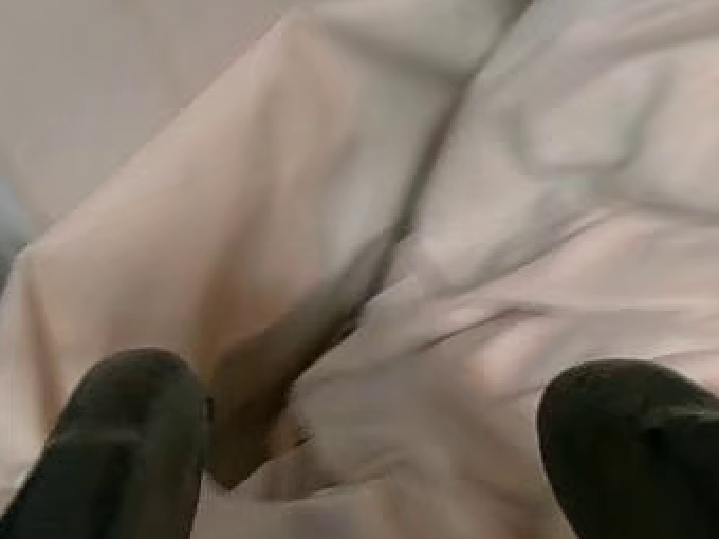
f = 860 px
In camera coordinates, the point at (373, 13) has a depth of 11.6 in.
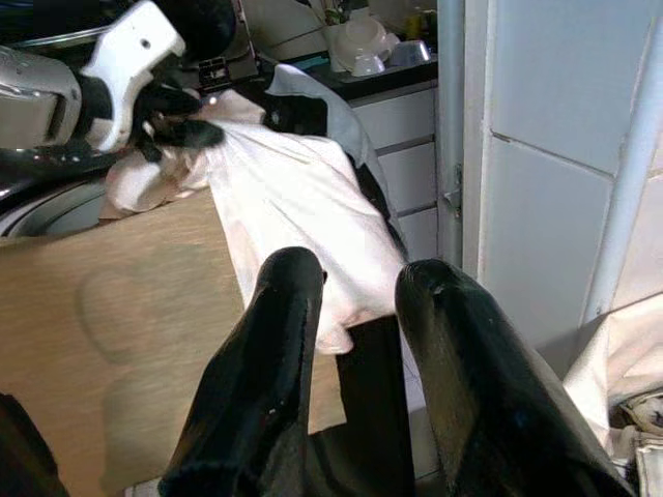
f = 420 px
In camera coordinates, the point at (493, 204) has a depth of 14.4 in.
